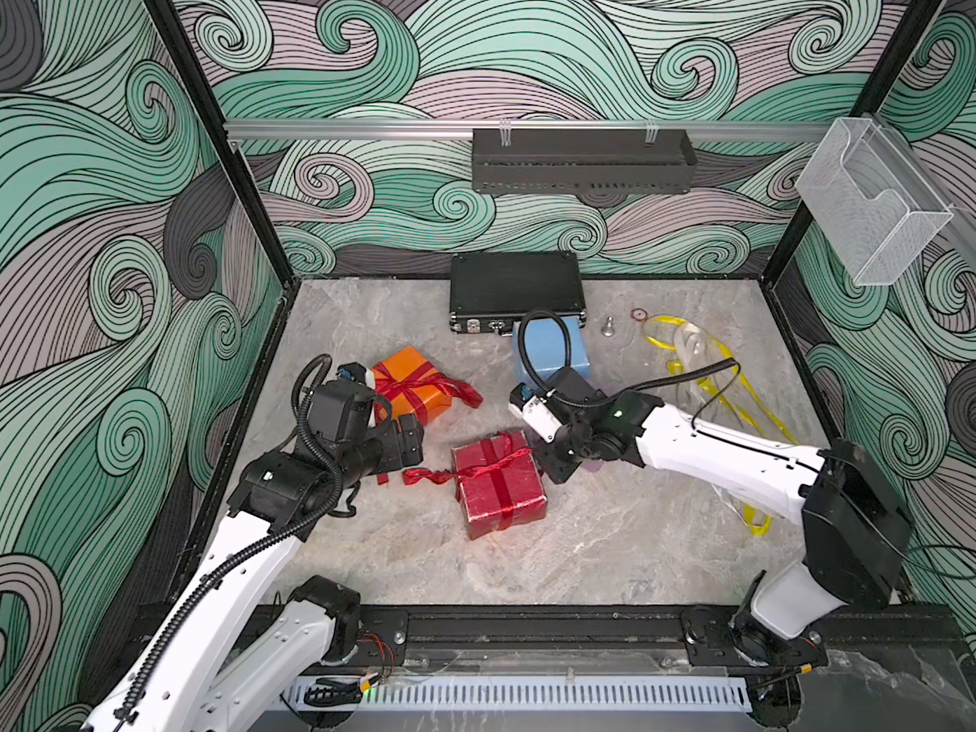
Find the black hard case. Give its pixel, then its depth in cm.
(501, 290), 116.1 cm
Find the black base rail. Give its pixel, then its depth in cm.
(415, 626), 76.9 cm
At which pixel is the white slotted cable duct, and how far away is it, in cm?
(652, 693), 70.8 cm
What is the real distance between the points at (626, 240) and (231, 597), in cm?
102.5
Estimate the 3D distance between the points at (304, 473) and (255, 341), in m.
0.741
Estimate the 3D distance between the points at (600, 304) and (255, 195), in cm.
79.8
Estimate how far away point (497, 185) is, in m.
1.062
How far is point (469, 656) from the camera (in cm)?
73.7
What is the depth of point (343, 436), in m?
0.552
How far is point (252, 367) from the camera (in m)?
1.119
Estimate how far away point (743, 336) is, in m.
1.129
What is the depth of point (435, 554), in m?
0.830
